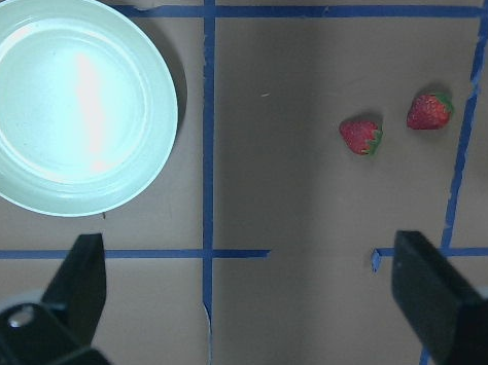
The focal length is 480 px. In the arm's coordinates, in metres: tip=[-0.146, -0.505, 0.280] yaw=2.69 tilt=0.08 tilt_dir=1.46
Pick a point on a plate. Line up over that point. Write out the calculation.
Plate: at (60, 104)
Going straight down, the gripper lands at: (223, 82)
Gap right in the image ≈ -0.146 m
Gap up in the image ≈ -0.016 m
Image right, in the arm's axes = (cos(yaw), sin(yaw)) = (cos(2.69), sin(2.69)) = (-0.900, 0.436)
Image up, in the arm's axes = (-sin(yaw), cos(yaw)) = (-0.436, -0.900)
Move = gap right × image right + gap up × image up = -0.146 × (-0.900, 0.436) + (-0.016) × (-0.436, -0.900) = (0.138, -0.049) m
New position = tip + move = (-0.146, -0.505) + (0.138, -0.049) = (-0.008, -0.554) m
Distance to move = √(0.138² + (-0.049)²) = 0.146 m
Already lined up (within 0.02 m)? 0.146 ≥ 0.02, so no
